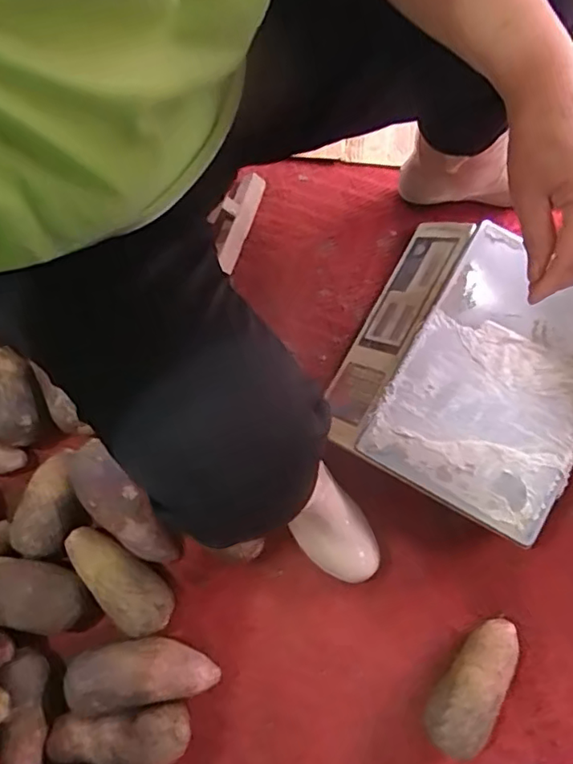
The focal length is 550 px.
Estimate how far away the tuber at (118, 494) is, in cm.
69.6
